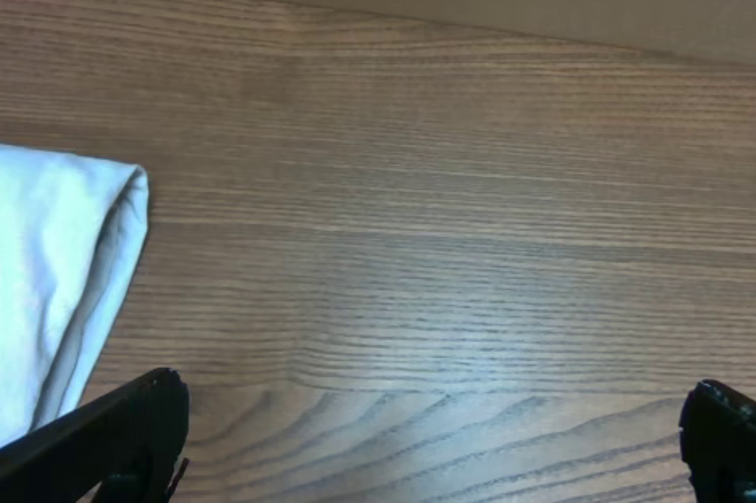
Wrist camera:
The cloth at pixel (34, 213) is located twenty-three centimetres from the end effector's fingertips.
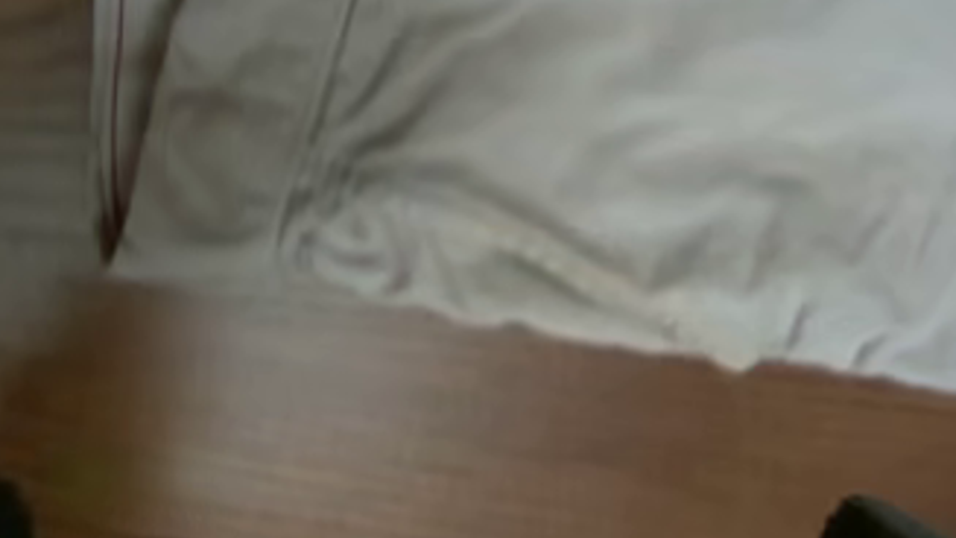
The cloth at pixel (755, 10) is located eighteen centimetres from the end effector's fingertips.
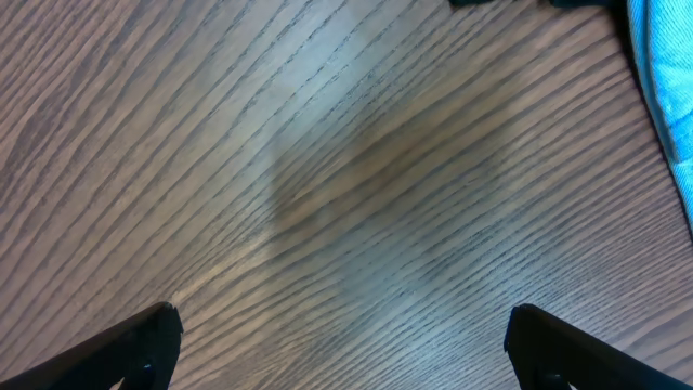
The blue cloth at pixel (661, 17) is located sixteen centimetres from the end effector's fingertips.
